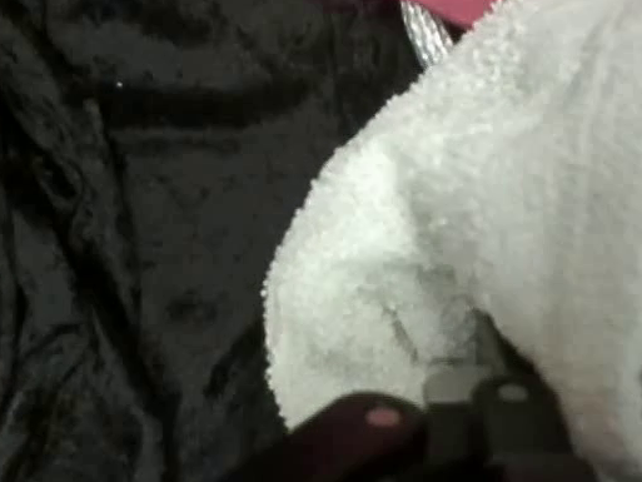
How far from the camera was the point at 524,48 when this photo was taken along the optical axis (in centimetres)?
14.2

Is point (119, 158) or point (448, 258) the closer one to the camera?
point (448, 258)

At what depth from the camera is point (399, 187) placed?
5.93 inches

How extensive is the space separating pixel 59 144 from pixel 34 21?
0.136 ft

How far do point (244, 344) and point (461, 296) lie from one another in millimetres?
199

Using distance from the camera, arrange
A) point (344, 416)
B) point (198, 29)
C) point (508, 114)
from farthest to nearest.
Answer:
point (198, 29) → point (508, 114) → point (344, 416)

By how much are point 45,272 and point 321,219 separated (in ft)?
0.59

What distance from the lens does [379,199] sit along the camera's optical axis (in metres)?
0.15

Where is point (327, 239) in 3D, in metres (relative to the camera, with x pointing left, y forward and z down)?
(-0.001, 0.155, 0.000)

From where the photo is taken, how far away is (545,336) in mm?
129

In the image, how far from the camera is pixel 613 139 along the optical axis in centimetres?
12.3

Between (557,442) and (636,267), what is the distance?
0.085ft

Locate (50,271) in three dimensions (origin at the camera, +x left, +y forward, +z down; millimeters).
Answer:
(89, 311, 10)

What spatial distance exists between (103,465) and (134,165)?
0.364ft

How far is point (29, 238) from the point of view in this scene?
30.9 cm

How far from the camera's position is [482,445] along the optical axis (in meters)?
0.11

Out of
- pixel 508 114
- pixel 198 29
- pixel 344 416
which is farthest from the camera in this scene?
pixel 198 29

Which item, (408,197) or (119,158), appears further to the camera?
(119,158)

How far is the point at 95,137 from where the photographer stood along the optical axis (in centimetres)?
31.1

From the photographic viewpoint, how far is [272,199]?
329 mm

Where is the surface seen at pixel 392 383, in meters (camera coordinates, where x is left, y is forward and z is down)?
(-0.012, 0.153, 0.024)

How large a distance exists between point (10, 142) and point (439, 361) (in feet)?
0.68

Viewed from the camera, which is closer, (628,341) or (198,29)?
(628,341)
